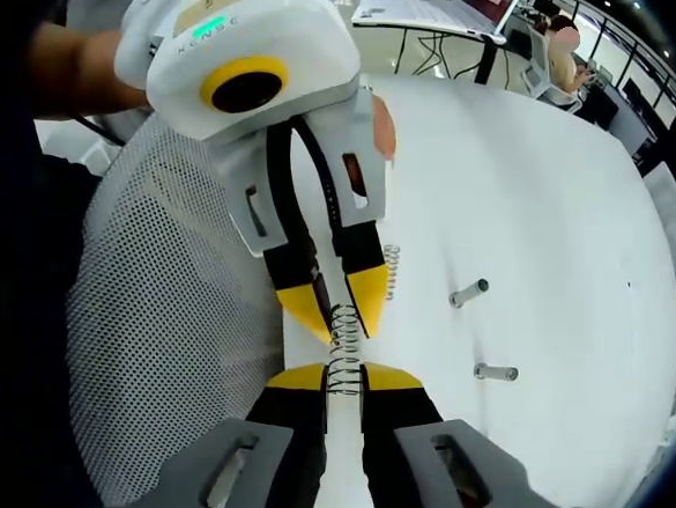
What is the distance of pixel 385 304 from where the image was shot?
22.5 centimetres

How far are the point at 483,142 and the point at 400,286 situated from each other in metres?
0.28

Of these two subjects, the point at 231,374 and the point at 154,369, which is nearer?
the point at 154,369

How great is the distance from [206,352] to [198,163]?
16.4cm

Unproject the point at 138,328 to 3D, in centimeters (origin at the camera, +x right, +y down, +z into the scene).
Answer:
(-13.8, 5.1, 12.1)

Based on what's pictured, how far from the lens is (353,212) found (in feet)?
0.37

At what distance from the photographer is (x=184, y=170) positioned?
0.17 meters

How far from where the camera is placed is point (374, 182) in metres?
0.11

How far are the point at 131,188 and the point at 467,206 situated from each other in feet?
1.09

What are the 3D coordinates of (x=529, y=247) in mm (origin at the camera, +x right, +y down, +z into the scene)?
(239, -9, 236)

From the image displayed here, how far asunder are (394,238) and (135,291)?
0.24m

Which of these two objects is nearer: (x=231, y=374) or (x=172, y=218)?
(x=172, y=218)

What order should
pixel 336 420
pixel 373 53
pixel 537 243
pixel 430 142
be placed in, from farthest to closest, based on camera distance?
pixel 373 53 → pixel 430 142 → pixel 537 243 → pixel 336 420

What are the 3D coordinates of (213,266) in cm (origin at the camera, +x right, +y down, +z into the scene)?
(-11.1, 1.1, 19.8)

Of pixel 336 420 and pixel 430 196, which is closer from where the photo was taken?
pixel 336 420

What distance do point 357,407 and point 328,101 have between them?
8.97 inches

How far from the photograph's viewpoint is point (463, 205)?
26.2 centimetres

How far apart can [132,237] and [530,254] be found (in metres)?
0.40

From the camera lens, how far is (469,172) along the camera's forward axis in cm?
28.2

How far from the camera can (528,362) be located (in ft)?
0.61

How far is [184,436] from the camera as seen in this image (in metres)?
0.12

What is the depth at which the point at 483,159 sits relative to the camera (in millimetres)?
292

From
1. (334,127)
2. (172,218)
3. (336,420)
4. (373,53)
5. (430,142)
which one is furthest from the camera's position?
(373,53)
